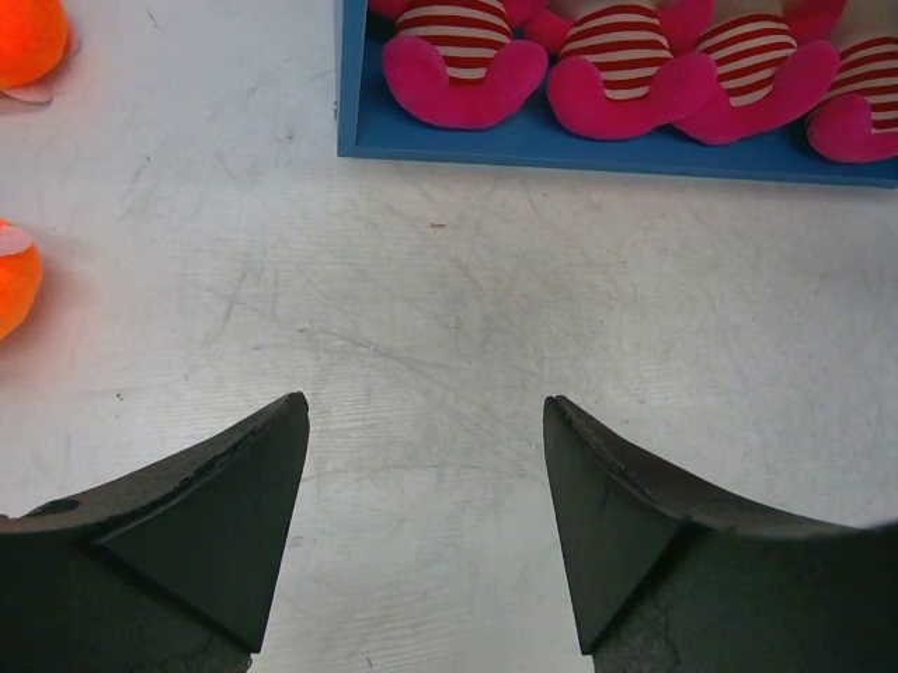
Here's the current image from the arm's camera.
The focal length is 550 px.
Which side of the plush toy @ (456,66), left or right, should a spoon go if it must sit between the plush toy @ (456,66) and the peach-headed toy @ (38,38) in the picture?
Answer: Left
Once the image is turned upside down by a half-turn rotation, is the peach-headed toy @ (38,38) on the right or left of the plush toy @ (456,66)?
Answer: Right
